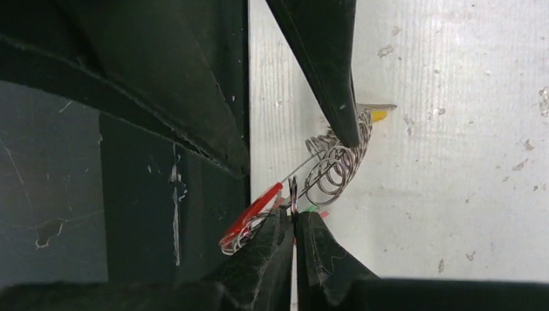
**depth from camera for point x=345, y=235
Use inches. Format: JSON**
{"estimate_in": 12.0}

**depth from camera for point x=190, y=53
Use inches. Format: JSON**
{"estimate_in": 5.2}

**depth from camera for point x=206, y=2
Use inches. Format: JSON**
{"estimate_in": 12.4}

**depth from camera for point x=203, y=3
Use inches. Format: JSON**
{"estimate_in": 12.4}

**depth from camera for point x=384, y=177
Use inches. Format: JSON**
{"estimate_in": 11.6}

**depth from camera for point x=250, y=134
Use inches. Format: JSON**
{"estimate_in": 12.6}

